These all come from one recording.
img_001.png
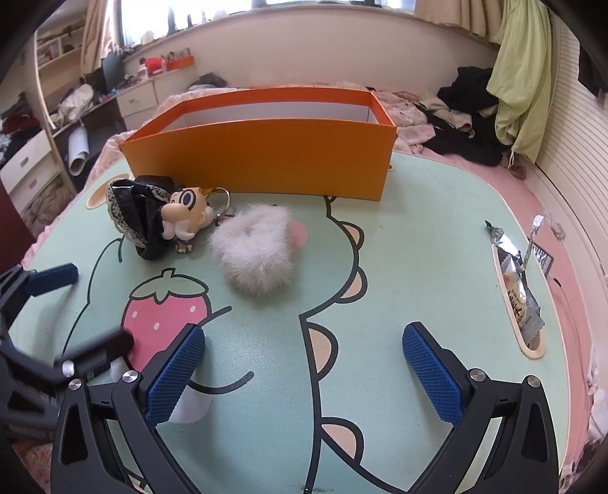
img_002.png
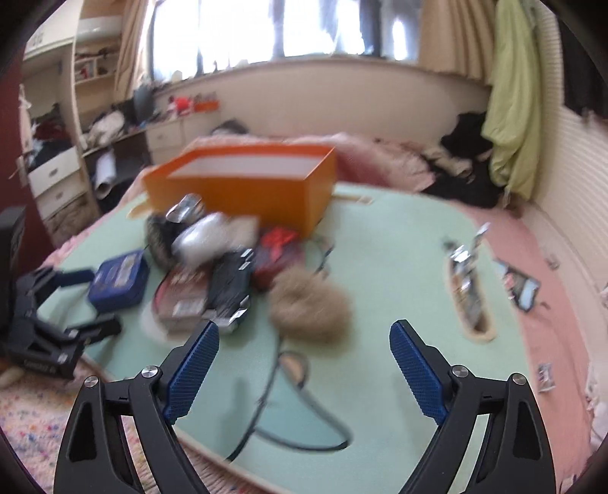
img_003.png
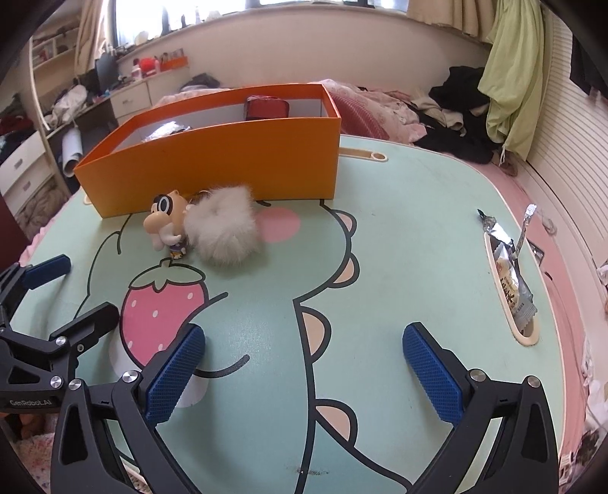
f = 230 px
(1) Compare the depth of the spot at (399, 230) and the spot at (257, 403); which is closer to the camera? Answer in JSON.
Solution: {"value": "spot at (257, 403)"}
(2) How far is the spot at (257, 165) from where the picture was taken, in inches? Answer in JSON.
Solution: {"value_in": 5.9}
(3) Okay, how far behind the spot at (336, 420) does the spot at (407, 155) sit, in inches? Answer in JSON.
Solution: {"value_in": 5.9}
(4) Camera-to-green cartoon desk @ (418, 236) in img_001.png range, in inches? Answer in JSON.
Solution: {"value_in": 6.3}
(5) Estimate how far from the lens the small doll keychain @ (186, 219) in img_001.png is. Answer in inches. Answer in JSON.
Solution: {"value_in": 5.4}
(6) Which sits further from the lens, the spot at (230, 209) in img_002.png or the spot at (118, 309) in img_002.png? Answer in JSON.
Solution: {"value": "spot at (230, 209) in img_002.png"}
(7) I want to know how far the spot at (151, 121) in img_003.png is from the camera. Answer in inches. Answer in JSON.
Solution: {"value_in": 8.6}
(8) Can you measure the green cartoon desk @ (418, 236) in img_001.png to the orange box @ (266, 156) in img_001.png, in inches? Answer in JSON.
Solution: {"value_in": 5.1}
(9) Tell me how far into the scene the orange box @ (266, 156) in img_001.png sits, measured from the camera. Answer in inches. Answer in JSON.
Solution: {"value_in": 6.4}
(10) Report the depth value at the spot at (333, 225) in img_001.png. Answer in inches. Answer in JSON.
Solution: {"value_in": 6.6}
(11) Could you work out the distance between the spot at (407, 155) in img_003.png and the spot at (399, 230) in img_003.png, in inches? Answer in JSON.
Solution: {"value_in": 5.4}
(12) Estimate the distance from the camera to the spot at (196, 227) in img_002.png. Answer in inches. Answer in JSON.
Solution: {"value_in": 6.6}
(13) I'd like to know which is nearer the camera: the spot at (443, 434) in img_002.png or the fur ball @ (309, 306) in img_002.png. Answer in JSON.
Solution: {"value": "spot at (443, 434) in img_002.png"}
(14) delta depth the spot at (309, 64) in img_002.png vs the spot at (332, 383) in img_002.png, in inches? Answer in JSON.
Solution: {"value_in": 37.1}
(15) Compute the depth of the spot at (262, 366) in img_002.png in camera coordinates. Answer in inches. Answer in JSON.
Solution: {"value_in": 5.3}
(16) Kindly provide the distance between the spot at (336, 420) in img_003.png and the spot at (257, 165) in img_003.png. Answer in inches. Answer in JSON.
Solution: {"value_in": 6.2}
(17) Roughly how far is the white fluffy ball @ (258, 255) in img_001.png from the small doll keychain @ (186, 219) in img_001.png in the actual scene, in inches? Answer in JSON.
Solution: {"value_in": 2.5}
